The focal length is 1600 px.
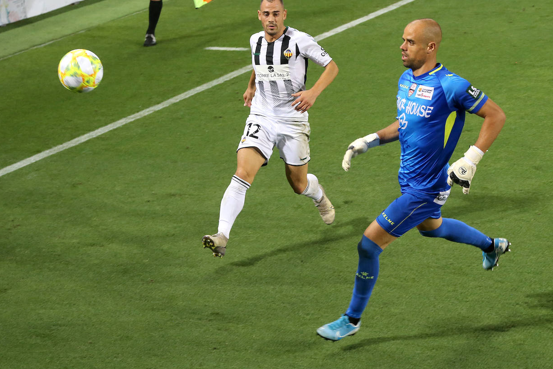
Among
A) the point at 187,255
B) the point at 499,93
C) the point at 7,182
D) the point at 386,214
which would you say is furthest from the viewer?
the point at 499,93

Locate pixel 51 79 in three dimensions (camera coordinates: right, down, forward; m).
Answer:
(-3.17, -1.48, 22.56)

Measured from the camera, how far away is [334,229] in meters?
13.6

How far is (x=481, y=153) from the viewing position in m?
9.65

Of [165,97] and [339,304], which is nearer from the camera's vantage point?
[339,304]

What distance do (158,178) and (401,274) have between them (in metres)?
4.59

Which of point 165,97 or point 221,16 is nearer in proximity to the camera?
point 165,97

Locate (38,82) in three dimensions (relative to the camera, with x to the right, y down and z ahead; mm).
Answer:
(-3312, -1412, 22309)

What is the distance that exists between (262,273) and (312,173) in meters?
3.75

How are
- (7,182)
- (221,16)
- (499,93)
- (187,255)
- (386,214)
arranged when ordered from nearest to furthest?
(386,214)
(187,255)
(7,182)
(499,93)
(221,16)

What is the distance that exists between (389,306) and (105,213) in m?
4.22

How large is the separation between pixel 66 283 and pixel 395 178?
444cm

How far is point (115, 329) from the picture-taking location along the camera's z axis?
1075 cm

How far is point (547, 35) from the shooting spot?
2296 cm

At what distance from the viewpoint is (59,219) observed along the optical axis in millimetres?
14441

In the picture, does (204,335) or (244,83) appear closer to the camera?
(204,335)

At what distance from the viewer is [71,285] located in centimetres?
1204

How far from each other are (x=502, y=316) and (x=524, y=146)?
19.6 feet

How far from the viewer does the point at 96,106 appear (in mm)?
20352

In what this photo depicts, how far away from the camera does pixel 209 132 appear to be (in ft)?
59.8

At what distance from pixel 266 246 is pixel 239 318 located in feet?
7.09

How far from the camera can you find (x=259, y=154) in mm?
12734

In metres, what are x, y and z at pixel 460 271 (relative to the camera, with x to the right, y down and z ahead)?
(1.36, 0.65, 11.92)
